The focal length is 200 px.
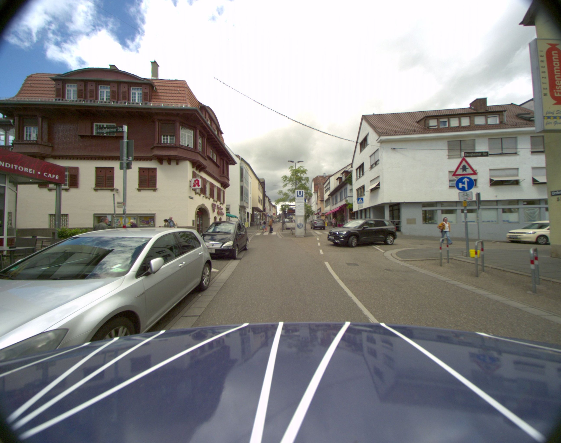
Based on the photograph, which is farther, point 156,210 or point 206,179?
point 206,179

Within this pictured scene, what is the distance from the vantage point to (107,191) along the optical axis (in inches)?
552

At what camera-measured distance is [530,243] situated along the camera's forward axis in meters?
13.5

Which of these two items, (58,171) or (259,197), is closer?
(58,171)

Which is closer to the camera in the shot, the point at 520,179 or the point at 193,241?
the point at 193,241

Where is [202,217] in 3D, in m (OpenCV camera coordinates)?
(-7.32, -0.57, 18.27)

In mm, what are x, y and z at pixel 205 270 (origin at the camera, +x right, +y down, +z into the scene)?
(-1815, 1126, 4718)

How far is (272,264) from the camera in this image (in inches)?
299

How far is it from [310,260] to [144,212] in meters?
12.9

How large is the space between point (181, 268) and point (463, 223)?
74.9 feet

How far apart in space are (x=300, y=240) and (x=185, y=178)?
976cm

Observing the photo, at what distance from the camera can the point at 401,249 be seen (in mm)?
11024

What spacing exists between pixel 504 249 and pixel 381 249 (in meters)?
6.98

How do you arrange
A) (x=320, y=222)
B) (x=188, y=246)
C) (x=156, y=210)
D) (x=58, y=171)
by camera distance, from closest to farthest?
(x=188, y=246) < (x=58, y=171) < (x=156, y=210) < (x=320, y=222)

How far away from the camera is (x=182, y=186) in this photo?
14404mm

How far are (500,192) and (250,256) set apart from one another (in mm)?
22077

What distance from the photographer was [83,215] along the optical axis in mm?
13852

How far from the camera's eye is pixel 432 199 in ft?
57.4

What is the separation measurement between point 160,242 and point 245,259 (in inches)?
221

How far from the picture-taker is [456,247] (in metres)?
11.8

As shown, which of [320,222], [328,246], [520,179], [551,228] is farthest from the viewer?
[320,222]

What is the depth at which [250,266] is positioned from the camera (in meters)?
7.47

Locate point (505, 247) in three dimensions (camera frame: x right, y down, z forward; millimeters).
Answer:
(14018, 1474, 12339)
